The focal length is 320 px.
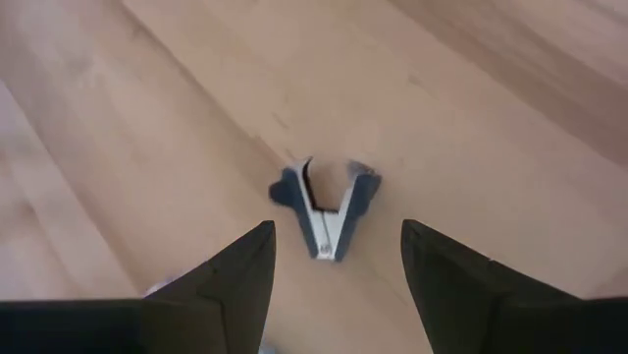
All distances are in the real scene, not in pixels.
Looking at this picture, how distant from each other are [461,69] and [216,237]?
17.4 centimetres

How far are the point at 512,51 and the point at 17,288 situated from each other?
405 millimetres

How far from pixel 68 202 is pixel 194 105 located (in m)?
0.143

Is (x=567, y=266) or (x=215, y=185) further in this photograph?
(x=215, y=185)

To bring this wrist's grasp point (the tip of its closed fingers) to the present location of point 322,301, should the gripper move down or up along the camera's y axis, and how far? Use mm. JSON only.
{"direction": "down", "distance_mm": 50}

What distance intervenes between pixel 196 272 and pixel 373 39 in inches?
6.38

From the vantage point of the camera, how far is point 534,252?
0.147 meters

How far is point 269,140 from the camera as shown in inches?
7.82

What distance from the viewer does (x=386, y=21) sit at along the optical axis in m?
0.179

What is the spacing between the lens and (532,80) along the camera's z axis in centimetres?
15.2

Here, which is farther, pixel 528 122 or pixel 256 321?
pixel 528 122

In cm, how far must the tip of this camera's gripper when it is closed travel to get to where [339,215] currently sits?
5.3

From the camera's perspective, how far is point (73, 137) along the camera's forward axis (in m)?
0.262

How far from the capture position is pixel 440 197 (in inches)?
6.40

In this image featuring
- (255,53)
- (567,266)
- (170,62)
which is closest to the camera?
(567,266)

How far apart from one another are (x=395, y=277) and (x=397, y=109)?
9.0cm

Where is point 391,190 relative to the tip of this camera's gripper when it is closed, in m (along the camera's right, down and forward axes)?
(0.032, -0.013, 0.062)

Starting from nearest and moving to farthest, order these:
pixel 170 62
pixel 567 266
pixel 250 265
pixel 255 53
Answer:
pixel 250 265 → pixel 567 266 → pixel 255 53 → pixel 170 62

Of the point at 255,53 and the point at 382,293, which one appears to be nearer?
the point at 382,293

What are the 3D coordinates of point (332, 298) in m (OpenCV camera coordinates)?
(0.012, 0.066, 0.178)

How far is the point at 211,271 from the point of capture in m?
0.067

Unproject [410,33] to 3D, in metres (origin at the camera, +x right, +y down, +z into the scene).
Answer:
(0.054, -0.080, 0.173)

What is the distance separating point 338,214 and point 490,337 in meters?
0.104

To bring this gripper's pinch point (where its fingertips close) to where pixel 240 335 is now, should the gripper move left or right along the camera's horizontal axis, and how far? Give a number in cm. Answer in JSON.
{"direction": "left", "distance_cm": 2.6}

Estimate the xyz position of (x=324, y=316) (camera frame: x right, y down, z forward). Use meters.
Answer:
(0.007, 0.077, 0.178)

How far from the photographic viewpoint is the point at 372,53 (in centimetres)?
18.0

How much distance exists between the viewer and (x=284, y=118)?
196mm
